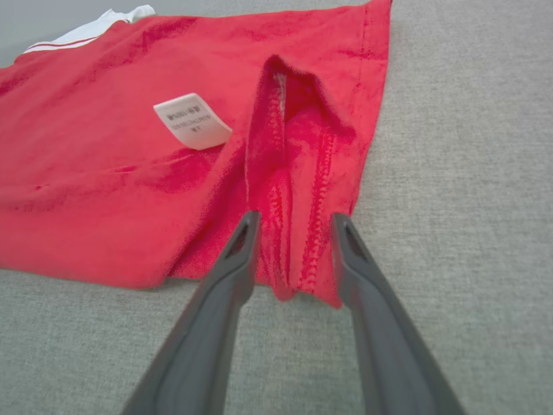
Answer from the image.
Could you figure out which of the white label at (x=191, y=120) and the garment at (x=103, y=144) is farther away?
The garment
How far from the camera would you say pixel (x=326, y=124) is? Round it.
0.14 m
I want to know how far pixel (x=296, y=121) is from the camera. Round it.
0.14 m
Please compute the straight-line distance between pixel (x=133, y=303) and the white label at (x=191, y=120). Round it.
0.09 m
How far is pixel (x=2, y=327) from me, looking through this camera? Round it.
0.16 m
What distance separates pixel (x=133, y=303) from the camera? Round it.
0.14 m
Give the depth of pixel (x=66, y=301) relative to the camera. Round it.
0.15 m
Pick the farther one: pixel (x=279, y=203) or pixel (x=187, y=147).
Pixel (x=187, y=147)
